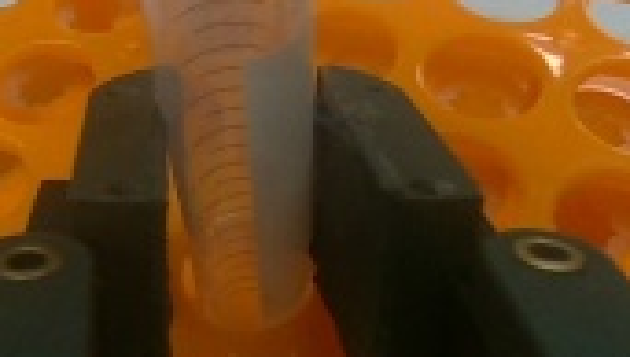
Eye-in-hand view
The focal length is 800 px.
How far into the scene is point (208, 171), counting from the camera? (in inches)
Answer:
That's 3.3 inches.
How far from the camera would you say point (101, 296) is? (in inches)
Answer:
Roughly 2.8 inches from the viewpoint.
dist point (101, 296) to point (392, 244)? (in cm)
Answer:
The distance is about 2.8 centimetres.
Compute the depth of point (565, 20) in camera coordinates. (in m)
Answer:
It's roughly 0.140 metres from the lens.
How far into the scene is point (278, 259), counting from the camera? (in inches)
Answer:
Its depth is about 3.6 inches.
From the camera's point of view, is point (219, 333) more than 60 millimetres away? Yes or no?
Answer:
yes
